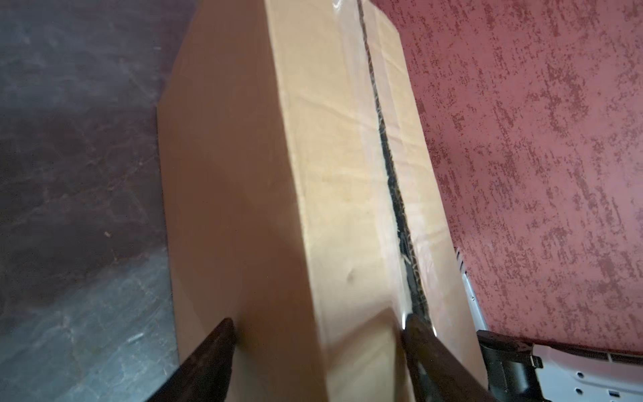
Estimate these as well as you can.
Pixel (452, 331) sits 12 cm from the camera.
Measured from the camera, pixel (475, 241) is 63 cm away.
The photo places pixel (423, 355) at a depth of 8 cm.
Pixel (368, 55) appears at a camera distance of 12 cm.
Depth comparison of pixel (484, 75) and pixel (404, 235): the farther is pixel (484, 75).
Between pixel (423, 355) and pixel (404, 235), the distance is 4 cm.
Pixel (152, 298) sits 17 cm from the camera.
